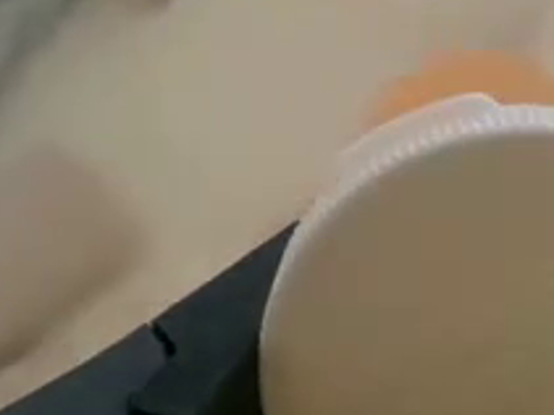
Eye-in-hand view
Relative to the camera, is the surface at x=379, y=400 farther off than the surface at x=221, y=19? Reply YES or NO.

NO

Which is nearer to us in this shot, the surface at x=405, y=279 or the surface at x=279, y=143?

The surface at x=405, y=279

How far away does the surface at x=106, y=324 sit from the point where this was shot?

369mm

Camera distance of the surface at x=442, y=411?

73mm

